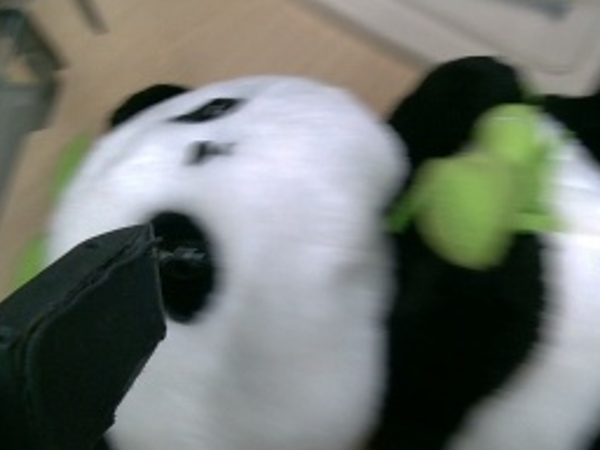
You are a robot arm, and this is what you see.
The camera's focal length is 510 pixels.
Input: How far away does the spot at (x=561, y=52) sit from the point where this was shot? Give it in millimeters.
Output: 306 mm
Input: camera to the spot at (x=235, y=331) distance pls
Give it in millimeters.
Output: 125 mm
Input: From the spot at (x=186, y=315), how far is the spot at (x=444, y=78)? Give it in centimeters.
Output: 11.2 cm
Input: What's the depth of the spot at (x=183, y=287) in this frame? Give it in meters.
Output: 0.131 m
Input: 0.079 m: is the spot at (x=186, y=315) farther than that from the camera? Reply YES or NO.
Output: YES
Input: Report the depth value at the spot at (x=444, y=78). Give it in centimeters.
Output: 16.7 cm
